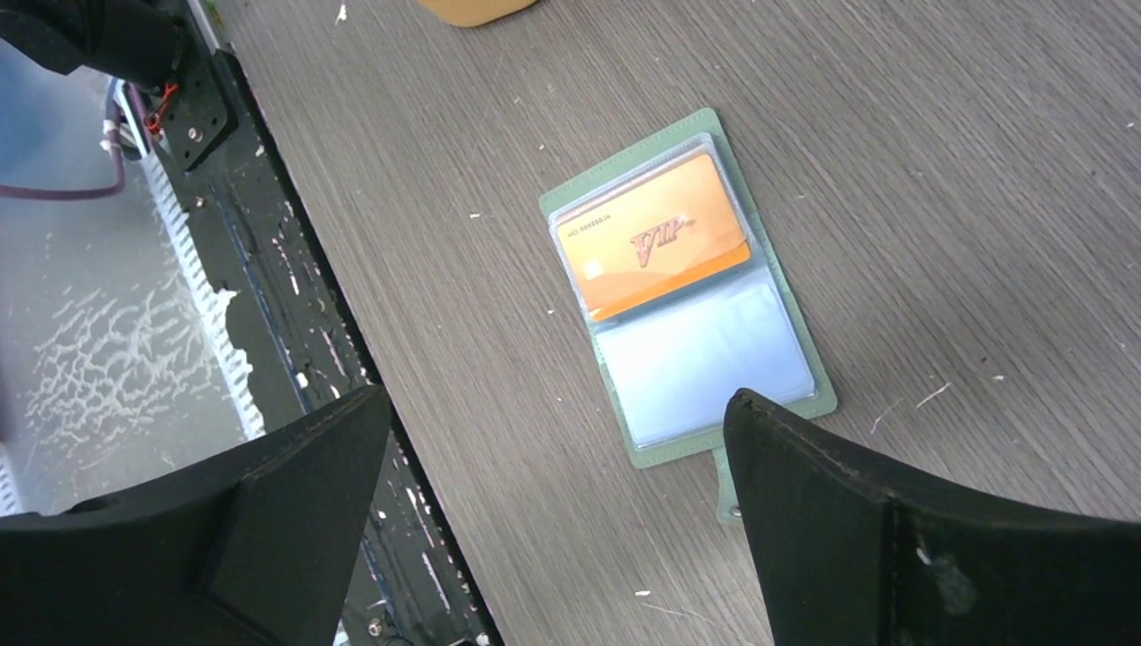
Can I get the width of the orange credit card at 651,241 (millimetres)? The width of the orange credit card at 651,241 is 54 mm.
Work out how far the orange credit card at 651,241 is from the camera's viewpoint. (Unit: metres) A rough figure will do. Along the camera's viewing axis, the orange credit card at 651,241 is 0.29 m out.
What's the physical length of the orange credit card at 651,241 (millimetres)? The estimated length of the orange credit card at 651,241 is 85 mm.
